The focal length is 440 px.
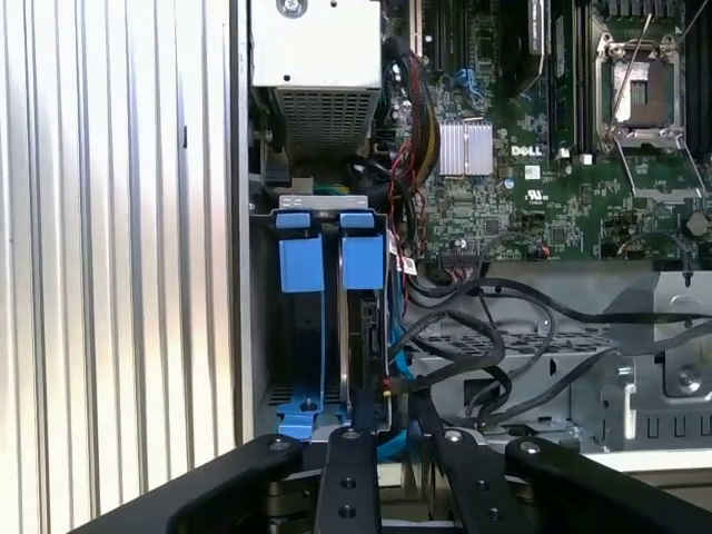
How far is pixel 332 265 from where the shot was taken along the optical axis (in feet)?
0.763

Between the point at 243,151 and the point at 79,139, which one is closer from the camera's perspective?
the point at 243,151

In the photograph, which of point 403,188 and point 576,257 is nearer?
point 403,188

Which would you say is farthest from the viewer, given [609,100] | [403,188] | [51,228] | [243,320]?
[609,100]

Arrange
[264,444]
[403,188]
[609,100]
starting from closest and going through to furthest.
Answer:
[264,444], [403,188], [609,100]

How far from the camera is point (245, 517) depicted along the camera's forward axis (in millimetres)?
103

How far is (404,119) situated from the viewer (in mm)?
358

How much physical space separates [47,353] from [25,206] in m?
0.119

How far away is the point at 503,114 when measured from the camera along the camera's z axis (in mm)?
365

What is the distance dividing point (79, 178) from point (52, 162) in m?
0.024

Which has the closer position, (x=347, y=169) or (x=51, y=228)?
(x=347, y=169)

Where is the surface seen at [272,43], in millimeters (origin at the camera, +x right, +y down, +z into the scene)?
(-39, -108, 207)

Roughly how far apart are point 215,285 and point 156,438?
134 mm

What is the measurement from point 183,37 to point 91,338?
258 millimetres

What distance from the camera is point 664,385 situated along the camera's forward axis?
0.968ft

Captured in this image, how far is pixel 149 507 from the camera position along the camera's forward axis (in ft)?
0.285

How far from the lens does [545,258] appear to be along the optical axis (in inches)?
14.14

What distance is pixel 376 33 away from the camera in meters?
0.211

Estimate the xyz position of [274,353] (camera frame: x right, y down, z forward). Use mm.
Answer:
(-59, 59, 322)

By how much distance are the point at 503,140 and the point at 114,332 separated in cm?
35.6

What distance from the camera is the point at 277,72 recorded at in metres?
0.207

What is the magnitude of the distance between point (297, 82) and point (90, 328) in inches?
10.69

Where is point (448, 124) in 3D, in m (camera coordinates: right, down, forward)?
(0.076, -0.121, 0.356)
